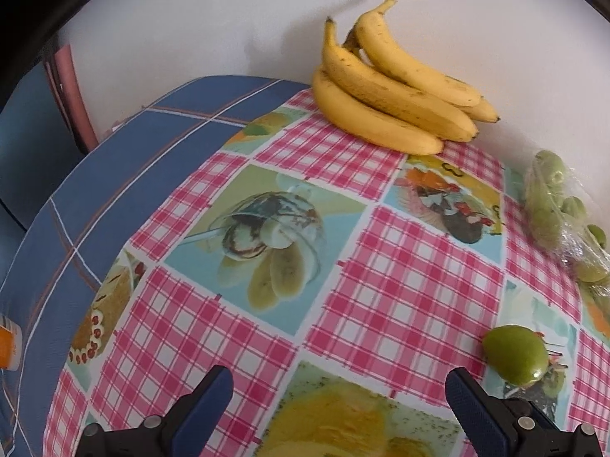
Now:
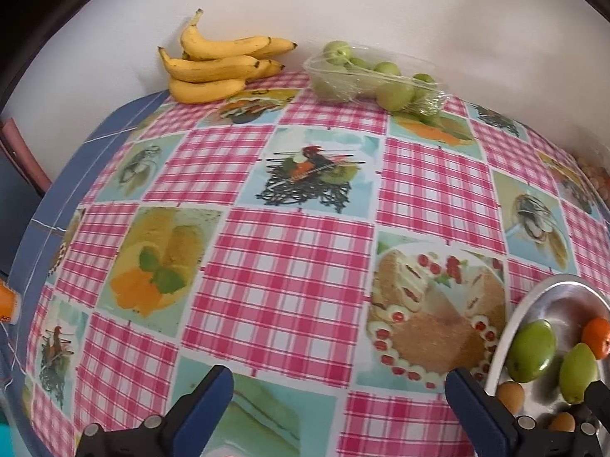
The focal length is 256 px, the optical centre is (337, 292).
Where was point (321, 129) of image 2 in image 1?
[544, 303]
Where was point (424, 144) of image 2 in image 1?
[596, 340]
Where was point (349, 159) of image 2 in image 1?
[560, 361]
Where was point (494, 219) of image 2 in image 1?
[608, 422]
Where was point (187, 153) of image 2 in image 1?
[383, 265]
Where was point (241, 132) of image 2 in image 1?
[464, 263]
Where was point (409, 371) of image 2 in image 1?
out of view
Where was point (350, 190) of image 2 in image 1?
[558, 408]
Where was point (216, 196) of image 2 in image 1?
hidden
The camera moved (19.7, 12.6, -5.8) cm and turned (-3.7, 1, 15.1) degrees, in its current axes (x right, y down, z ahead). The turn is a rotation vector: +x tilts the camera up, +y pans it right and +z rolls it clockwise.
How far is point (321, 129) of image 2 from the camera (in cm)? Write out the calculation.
Match in image 1: (544, 303)
Lens distortion: too large to triangulate
Estimated depth ≈ 23.8 cm
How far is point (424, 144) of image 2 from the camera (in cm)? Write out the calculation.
Match in image 1: (596, 340)
Lens distortion: too large to triangulate
Estimated depth ≈ 23.5 cm
